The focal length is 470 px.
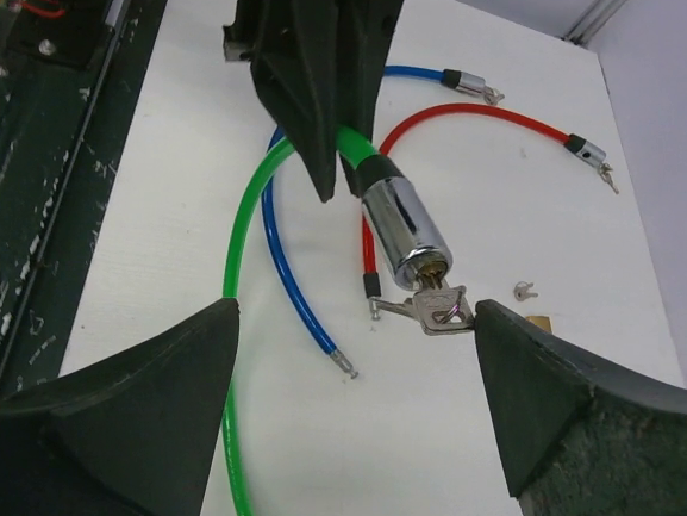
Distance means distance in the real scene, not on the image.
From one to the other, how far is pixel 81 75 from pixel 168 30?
11.7 cm

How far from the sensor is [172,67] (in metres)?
0.520

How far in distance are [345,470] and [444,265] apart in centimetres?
32.2

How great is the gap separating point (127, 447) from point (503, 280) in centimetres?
52.2

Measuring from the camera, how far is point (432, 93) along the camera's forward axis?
63.5 centimetres

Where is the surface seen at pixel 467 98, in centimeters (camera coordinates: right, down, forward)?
(17.6, -22.6, 65.3)

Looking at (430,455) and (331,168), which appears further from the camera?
(430,455)

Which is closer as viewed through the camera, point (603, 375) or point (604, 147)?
point (603, 375)

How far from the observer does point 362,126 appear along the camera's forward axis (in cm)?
22.4

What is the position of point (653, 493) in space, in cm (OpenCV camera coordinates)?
(4.2, 3.2, 6.1)

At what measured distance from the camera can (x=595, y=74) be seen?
30.90 inches

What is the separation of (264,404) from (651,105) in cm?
70.2

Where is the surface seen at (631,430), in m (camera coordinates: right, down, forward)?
(0.040, 0.024, 0.062)

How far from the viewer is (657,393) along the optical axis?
0.074m

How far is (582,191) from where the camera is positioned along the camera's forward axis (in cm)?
65.7

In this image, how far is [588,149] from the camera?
66.5cm

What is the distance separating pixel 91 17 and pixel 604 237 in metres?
0.686

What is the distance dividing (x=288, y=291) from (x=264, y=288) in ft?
0.077

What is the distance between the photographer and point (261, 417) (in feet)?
1.340

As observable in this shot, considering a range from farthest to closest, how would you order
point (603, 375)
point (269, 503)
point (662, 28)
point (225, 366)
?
point (662, 28) > point (269, 503) > point (225, 366) > point (603, 375)

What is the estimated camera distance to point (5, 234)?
400 mm

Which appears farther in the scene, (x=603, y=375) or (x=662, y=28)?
(x=662, y=28)

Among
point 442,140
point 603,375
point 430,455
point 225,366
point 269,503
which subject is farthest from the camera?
point 442,140
